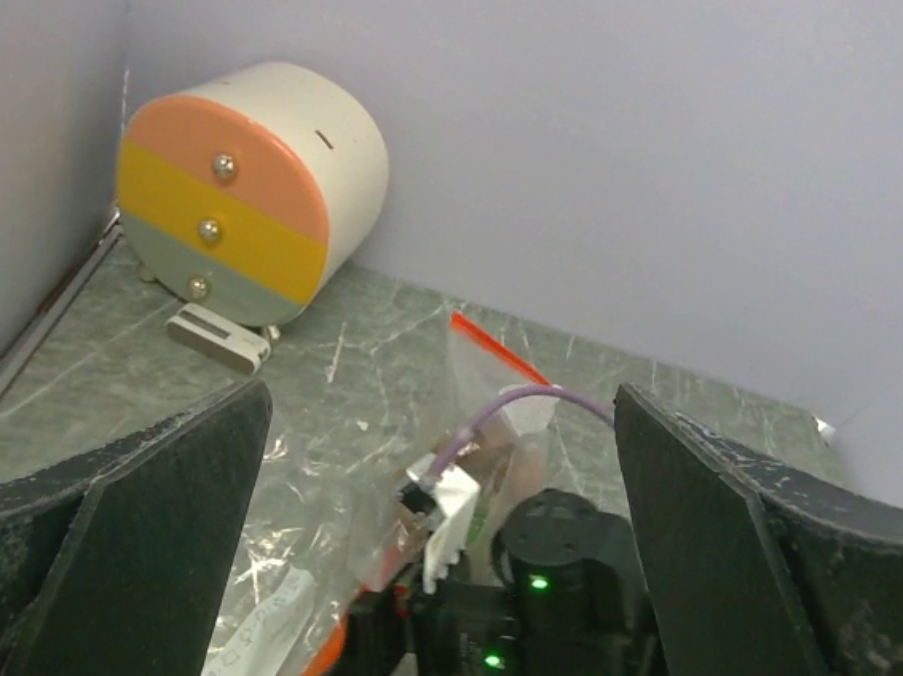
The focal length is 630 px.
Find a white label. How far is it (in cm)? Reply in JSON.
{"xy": [241, 672], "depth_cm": 44.9}
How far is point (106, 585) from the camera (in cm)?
8.2
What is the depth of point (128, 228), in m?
0.649
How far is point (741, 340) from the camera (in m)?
0.972
